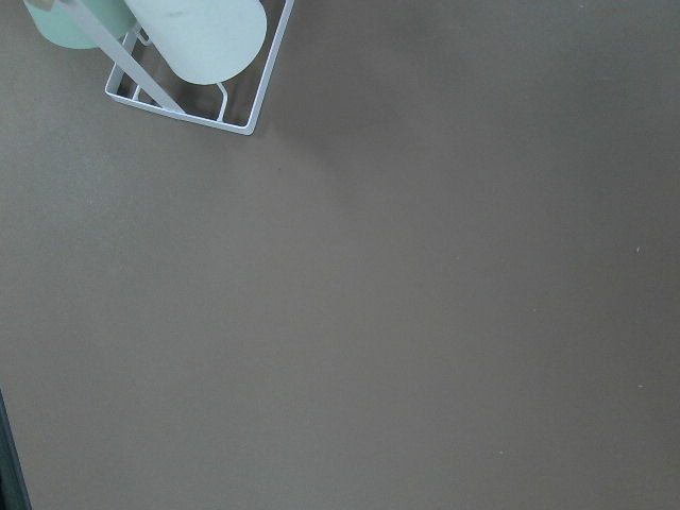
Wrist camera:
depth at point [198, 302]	16 in.
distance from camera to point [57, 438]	16 in.
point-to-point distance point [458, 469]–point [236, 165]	12 in.
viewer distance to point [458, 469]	14 in.
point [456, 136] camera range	16 in.
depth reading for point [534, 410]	14 in.
